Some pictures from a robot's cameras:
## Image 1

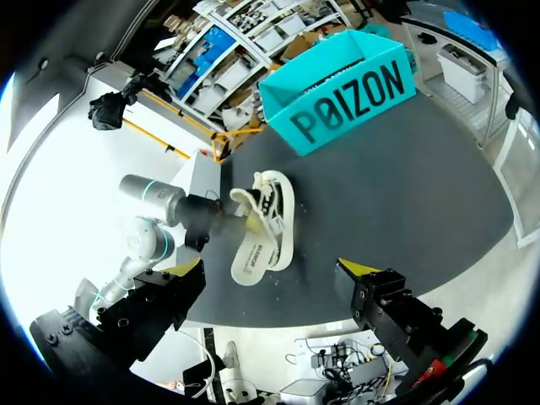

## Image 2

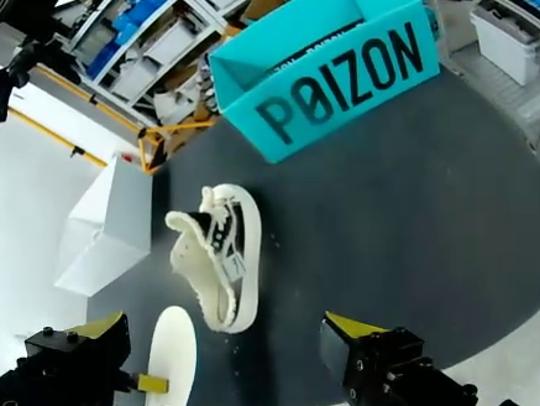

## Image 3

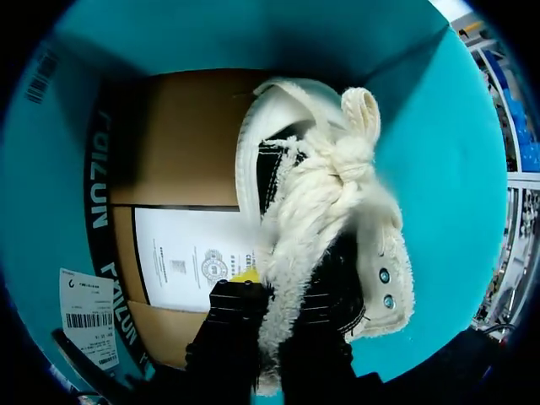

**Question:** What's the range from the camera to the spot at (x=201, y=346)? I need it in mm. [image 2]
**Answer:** 393 millimetres or so.

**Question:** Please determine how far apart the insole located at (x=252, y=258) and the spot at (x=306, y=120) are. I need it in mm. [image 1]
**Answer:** I'd say 327 millimetres.

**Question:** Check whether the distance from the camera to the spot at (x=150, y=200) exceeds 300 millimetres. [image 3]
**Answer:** no

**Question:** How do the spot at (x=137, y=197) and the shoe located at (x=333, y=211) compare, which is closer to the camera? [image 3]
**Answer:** The shoe located at (x=333, y=211) is closest.

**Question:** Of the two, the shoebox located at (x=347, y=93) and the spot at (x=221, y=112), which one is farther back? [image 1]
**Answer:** The spot at (x=221, y=112) is deeper.

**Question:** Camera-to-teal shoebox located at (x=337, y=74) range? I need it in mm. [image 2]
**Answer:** The camera is 364 millimetres from the teal shoebox located at (x=337, y=74).

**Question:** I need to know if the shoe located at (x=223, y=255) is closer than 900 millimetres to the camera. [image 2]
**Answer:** yes

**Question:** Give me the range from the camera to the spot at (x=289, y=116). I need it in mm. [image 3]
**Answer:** The spot at (x=289, y=116) sits about 98 millimetres away.

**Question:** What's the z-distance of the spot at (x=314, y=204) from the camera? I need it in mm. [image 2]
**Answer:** About 410 millimetres.

